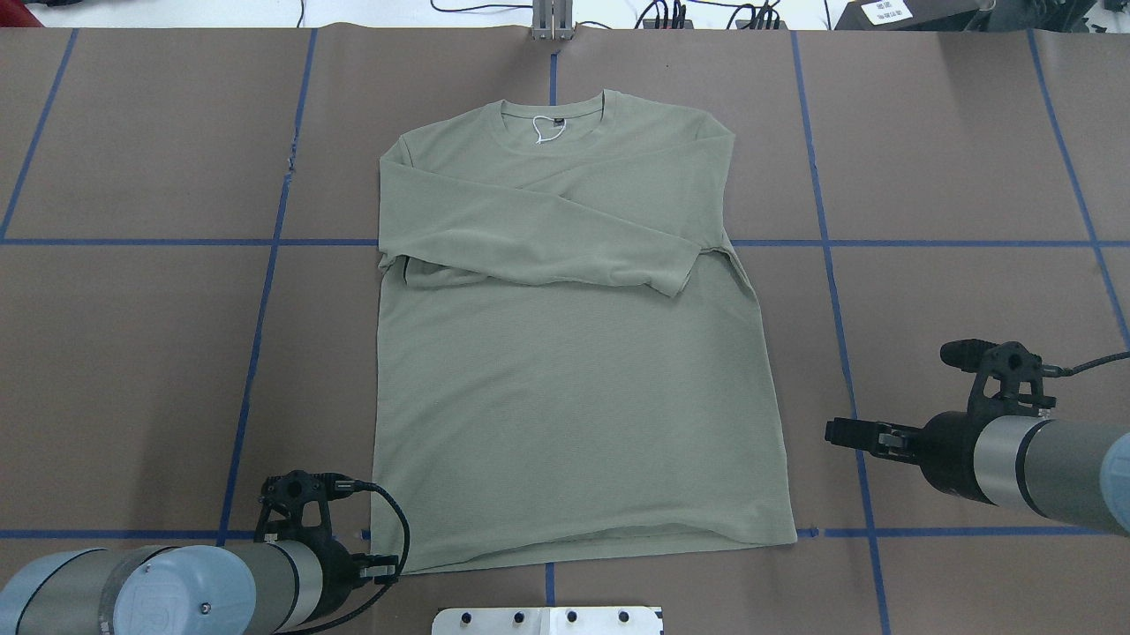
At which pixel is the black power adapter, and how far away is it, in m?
(857, 14), 1.114 m
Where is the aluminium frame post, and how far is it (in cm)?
(552, 18), 99.0 cm
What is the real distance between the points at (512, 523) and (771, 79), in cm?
80.1
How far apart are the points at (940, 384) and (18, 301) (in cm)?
126.6
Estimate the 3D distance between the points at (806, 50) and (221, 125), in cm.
95.5
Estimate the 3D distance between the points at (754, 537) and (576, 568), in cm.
22.0
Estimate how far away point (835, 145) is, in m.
0.969
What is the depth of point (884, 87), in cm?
100.1
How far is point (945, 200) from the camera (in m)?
0.933
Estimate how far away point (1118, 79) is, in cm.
102.6
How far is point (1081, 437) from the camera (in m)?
0.426
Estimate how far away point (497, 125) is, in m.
0.964
